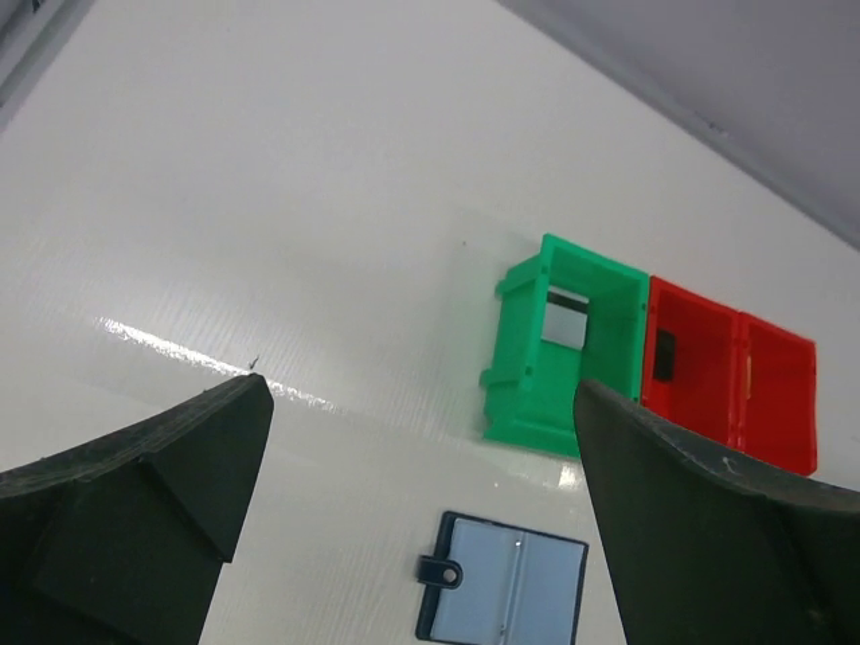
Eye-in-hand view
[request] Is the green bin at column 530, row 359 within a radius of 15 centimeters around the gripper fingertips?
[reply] no
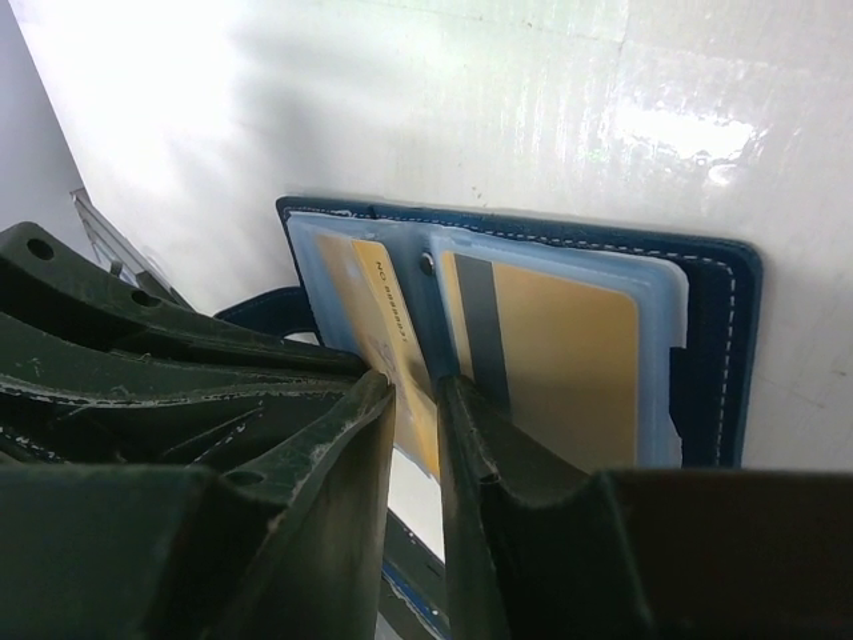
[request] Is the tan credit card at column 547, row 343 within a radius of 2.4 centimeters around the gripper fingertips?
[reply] no
